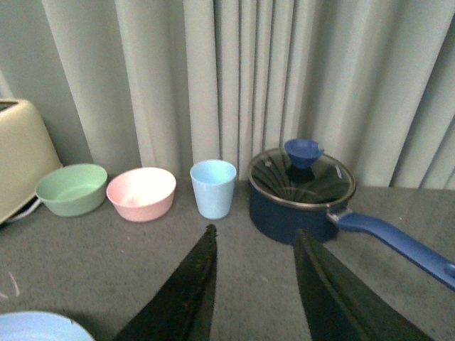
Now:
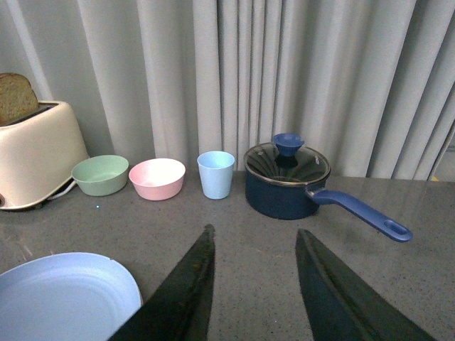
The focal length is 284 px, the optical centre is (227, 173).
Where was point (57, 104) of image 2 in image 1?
[16, 103]
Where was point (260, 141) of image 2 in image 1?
[266, 146]
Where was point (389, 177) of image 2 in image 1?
[417, 185]
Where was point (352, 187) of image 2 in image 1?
[376, 200]
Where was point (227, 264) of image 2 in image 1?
[230, 315]
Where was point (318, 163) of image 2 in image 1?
[340, 176]
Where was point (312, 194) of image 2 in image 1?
[336, 218]
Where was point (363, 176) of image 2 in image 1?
[387, 185]
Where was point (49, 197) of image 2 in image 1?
[8, 220]
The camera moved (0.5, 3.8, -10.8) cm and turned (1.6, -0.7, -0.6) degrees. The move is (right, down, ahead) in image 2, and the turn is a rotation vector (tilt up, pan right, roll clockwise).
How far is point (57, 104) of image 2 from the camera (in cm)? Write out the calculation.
Same point in image 1: (16, 103)
Lens distortion: small
Corrected for the turn = (16, 103) rotated by (-1.6, 0.7, 0.6) degrees = (23, 110)
Shift in x = 23 - 57 = -34 px
Pixels from centre = 23 - 227 = -204 px
Depth = (focal length * move right - pixels from centre * move ahead) / shift = (284 * 0.5 - (-204) * (-10.8)) / (-34) = (142 - 2203.2) / (-34) = -2061.2 / (-34) = 60.6 cm
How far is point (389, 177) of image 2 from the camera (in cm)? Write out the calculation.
Same point in image 1: (417, 185)
Lens distortion: small
Corrected for the turn = (417, 185) rotated by (-1.6, 0.7, 0.6) degrees = (422, 195)
Shift in x = 422 - 389 = 33 px
Pixels from centre = 422 - 227 = 195 px
Depth = (focal length * move right - pixels from centre * move ahead) / shift = (284 * 0.5 - 195 * (-10.8)) / 33 = (142 - (-2106)) / 33 = 2248 / 33 = 68.1 cm
